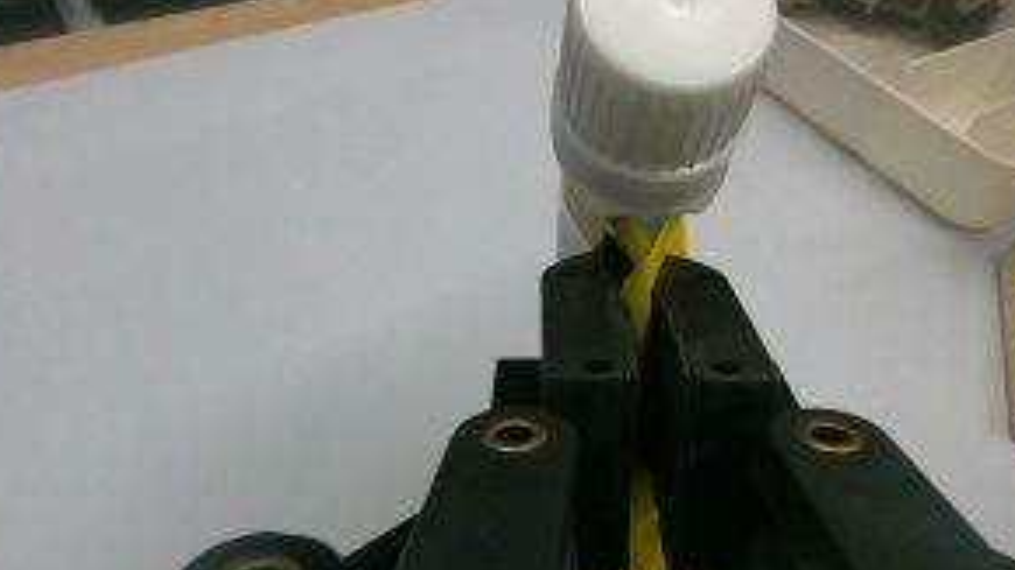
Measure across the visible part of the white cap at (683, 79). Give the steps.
Physical span ≈ 2.3 cm
Endpoints: (560, 59), (753, 91)
Span in pixels = √((753 − 560)² + (91 − 59)²) = 196 px
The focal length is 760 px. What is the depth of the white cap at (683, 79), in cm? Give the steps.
Distance from the camera = focal length × physical span ÷ span in pixels = 760 × 2.3 ÷ 196 = 8.9 cm
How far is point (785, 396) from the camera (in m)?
0.084
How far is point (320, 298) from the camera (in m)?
0.327
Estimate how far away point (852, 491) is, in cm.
6.8
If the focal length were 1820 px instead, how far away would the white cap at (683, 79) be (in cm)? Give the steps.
Distance from the camera = focal length × physical span ÷ span in pixels = 1820 × 2.3 ÷ 196 = 21.4 cm
